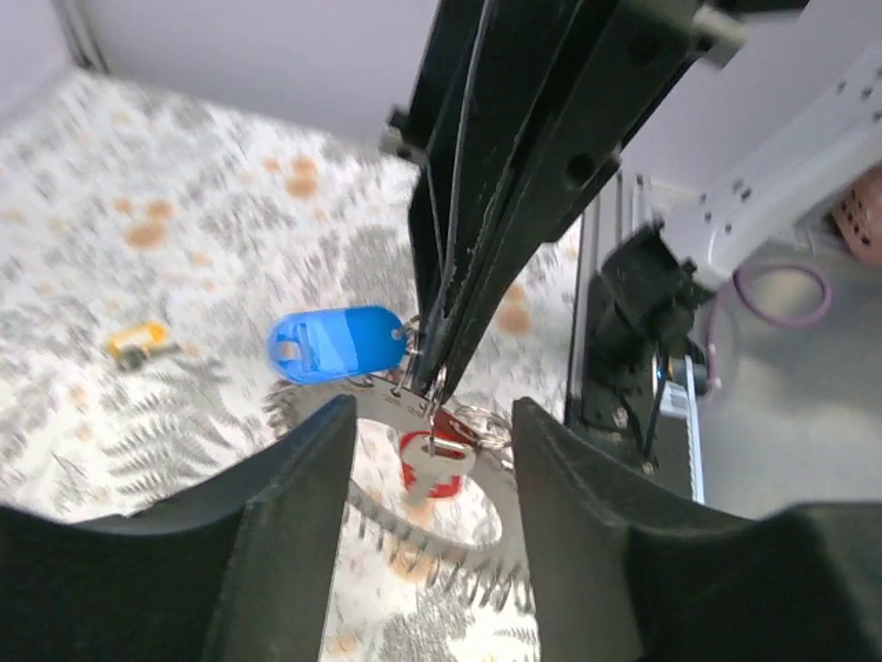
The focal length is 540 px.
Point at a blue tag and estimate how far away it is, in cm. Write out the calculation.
Pixel: (317, 345)
Edges: (268, 353), (405, 335)
Apparent size = sqrt((405 - 268)^2 + (353 - 335)^2) = 138 px
True size ≈ 4.3 cm
Depth = focal length * true size / apparent size = 540 * 4.3 / 138 = 16.8 cm
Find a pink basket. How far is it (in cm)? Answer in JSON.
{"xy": [859, 210], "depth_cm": 69.8}
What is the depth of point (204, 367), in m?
0.490
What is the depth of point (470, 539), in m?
0.437
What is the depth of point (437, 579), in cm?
41.4
